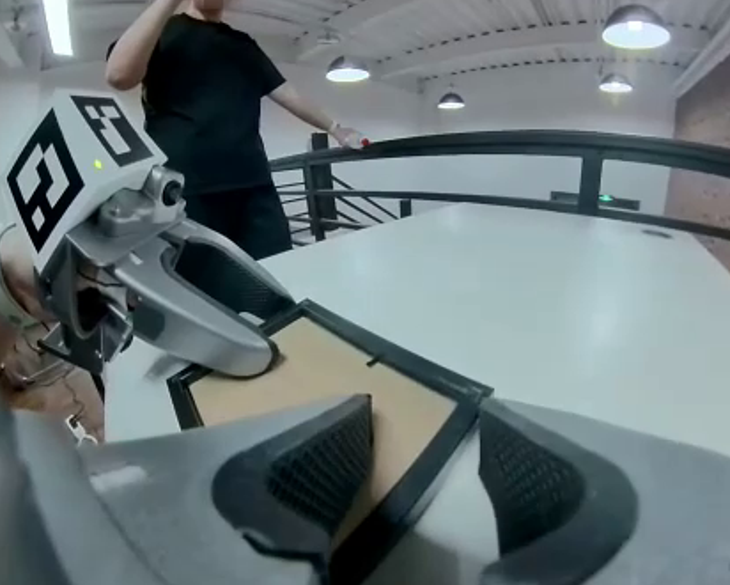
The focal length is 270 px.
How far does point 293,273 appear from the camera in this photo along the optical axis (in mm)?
348

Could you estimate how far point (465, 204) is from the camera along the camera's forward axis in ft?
2.30

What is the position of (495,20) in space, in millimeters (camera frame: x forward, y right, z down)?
(2246, 1570, -3699)

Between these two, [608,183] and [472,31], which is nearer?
[472,31]

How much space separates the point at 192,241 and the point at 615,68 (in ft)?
20.99

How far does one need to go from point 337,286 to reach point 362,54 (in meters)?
5.20

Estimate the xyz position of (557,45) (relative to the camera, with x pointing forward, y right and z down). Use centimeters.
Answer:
(215.7, 251.6, -346.5)

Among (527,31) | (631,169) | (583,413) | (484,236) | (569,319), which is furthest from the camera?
(631,169)

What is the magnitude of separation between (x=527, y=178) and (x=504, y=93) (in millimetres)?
1880

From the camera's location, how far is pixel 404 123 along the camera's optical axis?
194.32 inches

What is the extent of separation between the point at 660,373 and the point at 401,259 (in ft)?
0.99

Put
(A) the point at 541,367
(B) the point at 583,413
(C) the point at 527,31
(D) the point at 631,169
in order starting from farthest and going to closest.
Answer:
(D) the point at 631,169 > (C) the point at 527,31 > (A) the point at 541,367 > (B) the point at 583,413

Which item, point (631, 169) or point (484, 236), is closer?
point (484, 236)

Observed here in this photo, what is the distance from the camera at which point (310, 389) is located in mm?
150

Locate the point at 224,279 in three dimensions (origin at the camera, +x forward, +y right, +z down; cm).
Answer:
(19.6, -10.5, -0.8)

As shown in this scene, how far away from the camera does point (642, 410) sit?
96 mm

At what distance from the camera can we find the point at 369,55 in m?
3.67

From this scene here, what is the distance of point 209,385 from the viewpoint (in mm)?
157

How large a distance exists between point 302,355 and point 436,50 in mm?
5201

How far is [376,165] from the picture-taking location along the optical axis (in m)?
4.62

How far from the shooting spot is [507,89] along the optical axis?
12.906 feet

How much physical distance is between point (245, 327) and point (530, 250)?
360 millimetres

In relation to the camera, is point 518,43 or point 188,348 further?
point 518,43
